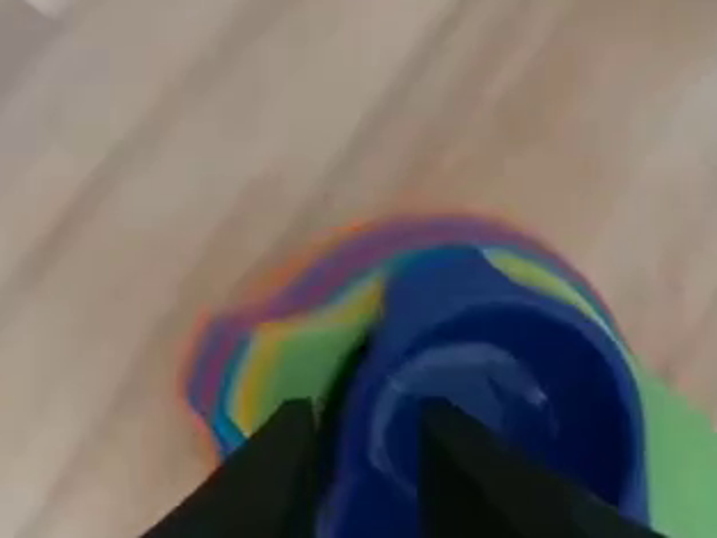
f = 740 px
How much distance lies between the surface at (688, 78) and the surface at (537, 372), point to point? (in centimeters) 13.2 cm
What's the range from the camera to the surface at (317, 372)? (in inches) 4.6 in
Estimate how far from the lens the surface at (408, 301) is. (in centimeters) 12.1 cm
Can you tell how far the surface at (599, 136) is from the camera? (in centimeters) 21.0 cm
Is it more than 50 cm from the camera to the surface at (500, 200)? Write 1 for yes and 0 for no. 0
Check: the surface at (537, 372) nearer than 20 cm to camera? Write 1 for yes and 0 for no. 1
